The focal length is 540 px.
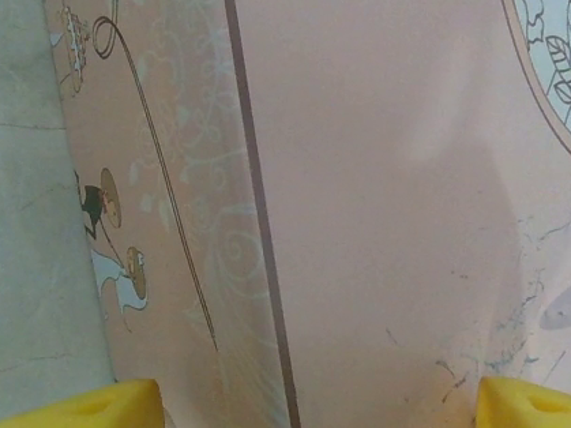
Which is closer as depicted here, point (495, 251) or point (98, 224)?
point (495, 251)

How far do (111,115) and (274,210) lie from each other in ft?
0.161

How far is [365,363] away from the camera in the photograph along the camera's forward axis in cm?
7.8

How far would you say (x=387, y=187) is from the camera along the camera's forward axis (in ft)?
0.269

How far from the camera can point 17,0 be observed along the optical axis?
0.130 m

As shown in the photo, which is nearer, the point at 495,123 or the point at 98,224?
the point at 495,123

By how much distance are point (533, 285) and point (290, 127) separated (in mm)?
63

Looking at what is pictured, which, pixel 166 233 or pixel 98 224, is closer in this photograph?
pixel 166 233

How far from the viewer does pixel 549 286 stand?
107 mm

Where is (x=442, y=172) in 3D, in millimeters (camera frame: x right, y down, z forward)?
(26, -7, 89)

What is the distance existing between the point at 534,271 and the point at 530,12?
0.173 feet

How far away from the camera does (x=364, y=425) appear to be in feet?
0.254

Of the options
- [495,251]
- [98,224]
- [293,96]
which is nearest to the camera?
[293,96]

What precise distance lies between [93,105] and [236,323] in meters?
0.061

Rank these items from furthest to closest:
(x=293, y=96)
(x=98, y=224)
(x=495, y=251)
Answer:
(x=98, y=224), (x=495, y=251), (x=293, y=96)

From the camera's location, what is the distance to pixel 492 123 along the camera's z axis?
0.098 m

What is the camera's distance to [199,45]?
0.230ft

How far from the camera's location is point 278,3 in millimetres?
71

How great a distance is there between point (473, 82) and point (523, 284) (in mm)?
40

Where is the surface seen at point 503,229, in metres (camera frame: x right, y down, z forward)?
(0.041, 0.003, 0.099)

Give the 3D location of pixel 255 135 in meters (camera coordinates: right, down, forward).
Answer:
(-0.004, -0.010, 0.069)

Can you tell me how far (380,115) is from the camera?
3.21 inches

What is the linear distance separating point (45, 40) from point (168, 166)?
0.238 feet
